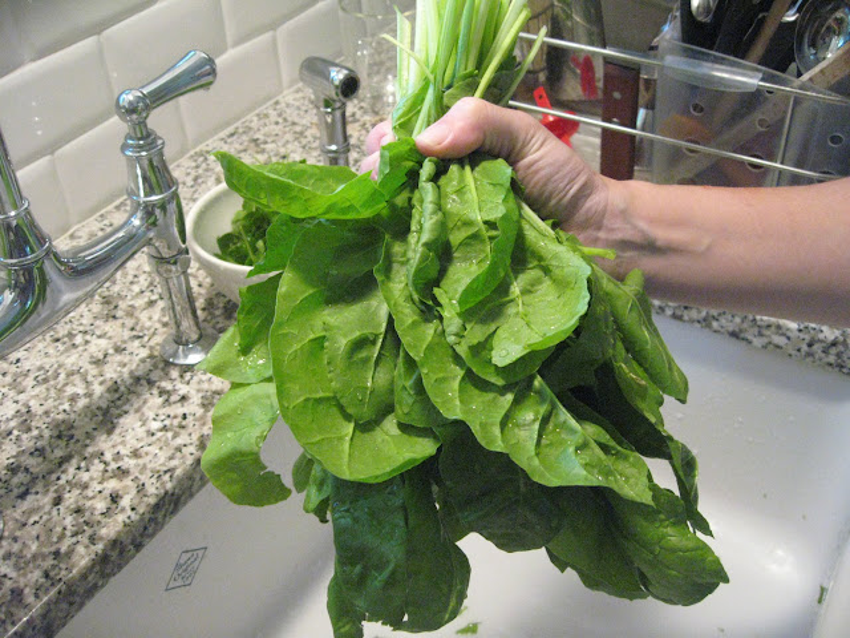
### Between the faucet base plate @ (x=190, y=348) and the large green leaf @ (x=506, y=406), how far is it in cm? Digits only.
33.1

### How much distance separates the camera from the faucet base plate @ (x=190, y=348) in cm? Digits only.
91.5

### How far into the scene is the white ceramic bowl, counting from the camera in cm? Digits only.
96.3

